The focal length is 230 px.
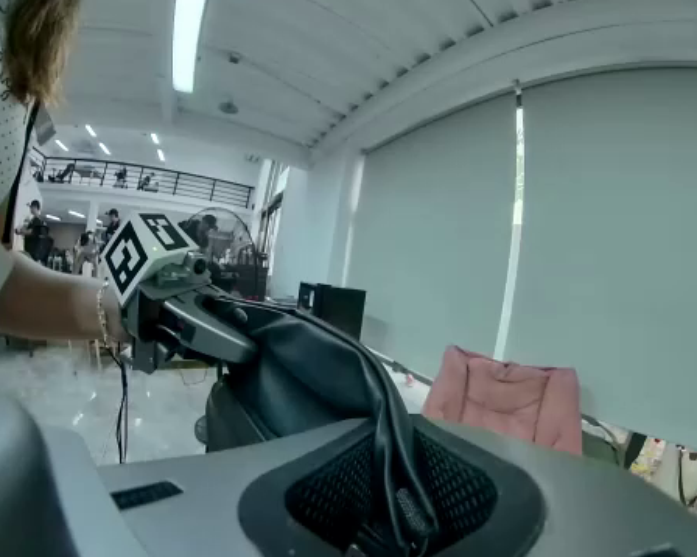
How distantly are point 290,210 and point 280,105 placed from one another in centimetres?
189.4

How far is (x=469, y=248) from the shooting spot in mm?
1422

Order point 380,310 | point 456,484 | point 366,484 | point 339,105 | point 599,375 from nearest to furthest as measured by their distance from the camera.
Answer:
point 456,484, point 366,484, point 599,375, point 380,310, point 339,105

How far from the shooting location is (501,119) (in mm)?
1266

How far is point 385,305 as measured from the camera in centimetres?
210.5

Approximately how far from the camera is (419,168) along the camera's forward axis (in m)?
1.923

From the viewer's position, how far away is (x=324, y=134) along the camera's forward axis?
312.5 cm

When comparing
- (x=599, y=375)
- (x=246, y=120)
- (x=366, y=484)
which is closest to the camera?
(x=366, y=484)

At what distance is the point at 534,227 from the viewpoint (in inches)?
41.71

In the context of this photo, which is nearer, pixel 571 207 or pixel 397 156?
pixel 571 207

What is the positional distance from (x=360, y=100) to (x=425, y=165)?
48.53 inches

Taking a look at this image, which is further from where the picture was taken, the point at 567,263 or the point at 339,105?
the point at 339,105

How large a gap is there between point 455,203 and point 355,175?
1.535 m

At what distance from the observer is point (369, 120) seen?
2.305m

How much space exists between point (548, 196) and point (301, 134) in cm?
325.1

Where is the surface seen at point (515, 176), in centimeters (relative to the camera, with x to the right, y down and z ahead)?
(99.5, -66.2, 117.3)

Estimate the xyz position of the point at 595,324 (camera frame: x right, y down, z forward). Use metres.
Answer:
(1.159, 0.197, 0.731)

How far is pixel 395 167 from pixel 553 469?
248.8 cm

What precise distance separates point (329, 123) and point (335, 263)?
1.855 metres

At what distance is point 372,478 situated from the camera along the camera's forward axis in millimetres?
81

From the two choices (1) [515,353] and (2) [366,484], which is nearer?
(2) [366,484]

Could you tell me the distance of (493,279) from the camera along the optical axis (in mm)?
1242

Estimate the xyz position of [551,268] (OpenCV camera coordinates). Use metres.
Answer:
(1.057, -0.078, 0.960)
